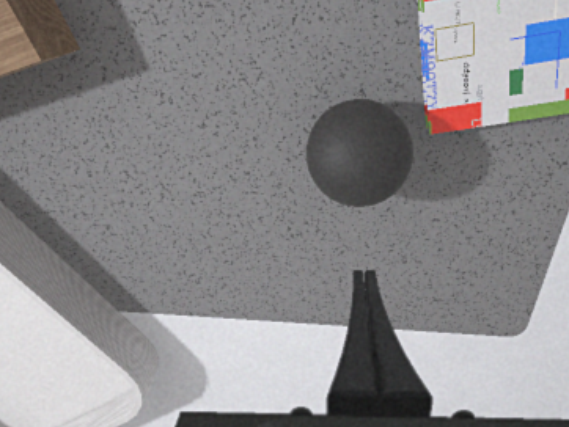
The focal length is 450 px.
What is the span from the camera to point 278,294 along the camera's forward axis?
380 mm

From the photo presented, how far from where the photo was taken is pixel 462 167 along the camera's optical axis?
0.310m

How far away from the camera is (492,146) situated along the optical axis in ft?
0.989

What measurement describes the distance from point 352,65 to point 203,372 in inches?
12.16

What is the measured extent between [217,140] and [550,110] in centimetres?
21.9

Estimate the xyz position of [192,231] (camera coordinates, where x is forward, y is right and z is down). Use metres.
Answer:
(0.360, -0.071, 0.014)

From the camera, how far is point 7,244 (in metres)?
0.352

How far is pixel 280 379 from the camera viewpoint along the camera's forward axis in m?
0.426

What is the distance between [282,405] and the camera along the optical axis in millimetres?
443

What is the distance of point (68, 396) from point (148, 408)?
0.077m

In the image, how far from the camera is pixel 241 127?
0.316 m

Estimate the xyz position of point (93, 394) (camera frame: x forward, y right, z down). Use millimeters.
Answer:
(456, -185, 178)

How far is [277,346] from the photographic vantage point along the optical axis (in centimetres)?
40.7

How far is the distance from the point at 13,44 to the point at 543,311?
0.415 meters

